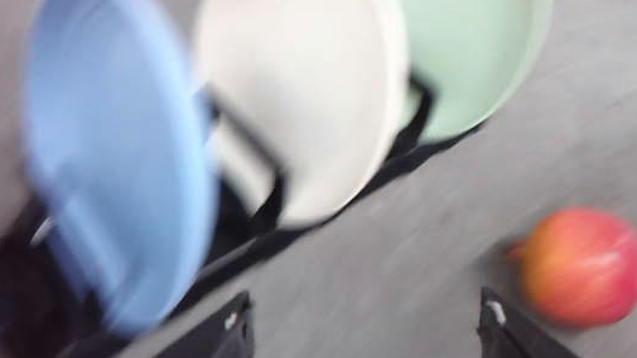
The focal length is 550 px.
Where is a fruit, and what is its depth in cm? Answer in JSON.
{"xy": [582, 265], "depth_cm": 35.0}
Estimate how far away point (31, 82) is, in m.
0.369
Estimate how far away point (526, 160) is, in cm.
50.8
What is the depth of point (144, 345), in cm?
35.7
